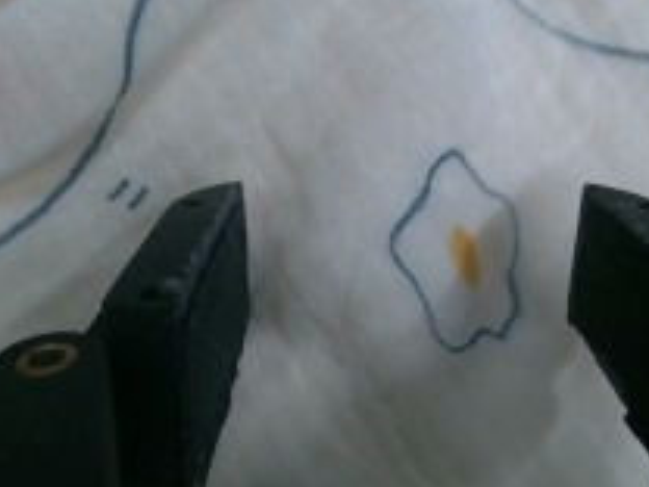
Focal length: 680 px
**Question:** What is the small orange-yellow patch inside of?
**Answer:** It is inside a wavy blue outline on the pale fabric.

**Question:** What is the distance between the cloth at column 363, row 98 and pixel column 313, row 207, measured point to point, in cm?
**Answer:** 2cm

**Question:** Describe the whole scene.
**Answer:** Two black gripper fingers reach in from the left and right over a pale, slightly wrinkled cloth. The cloth has thin blue lines on it, including a closed wavy shape with an orange-yellow patch in the middle. More blue curves run through the upper corners, and two short blue dashes sit near the left one.

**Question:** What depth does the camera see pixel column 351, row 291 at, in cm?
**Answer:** 10cm

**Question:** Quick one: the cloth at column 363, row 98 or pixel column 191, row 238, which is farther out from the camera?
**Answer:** the cloth at column 363, row 98

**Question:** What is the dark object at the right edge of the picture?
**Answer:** A black gripper finger

